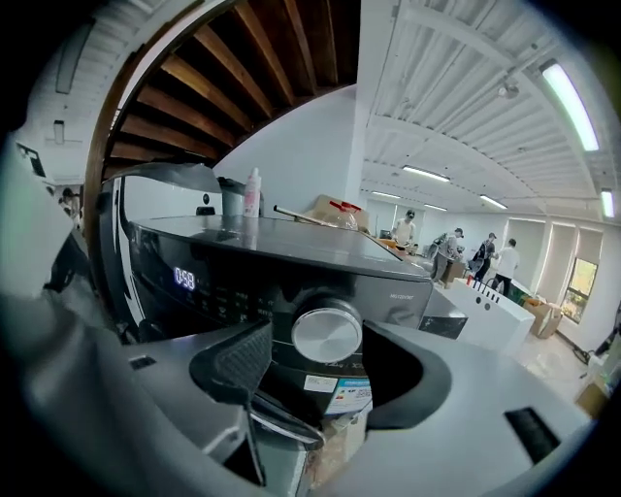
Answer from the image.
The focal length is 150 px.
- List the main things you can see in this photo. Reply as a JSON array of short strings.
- ["dark appliance with a control panel", "round knob", "gripper jaws", "wooden staircase", "bottle", "people", "ceiling lights", "window", "cardboard boxes"]
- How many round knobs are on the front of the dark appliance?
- Just one.
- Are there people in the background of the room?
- Yes, several people are in the background.
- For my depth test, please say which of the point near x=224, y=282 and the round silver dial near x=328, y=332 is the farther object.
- The point near x=224, y=282
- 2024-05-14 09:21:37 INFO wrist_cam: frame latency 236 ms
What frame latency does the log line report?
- 236 ms
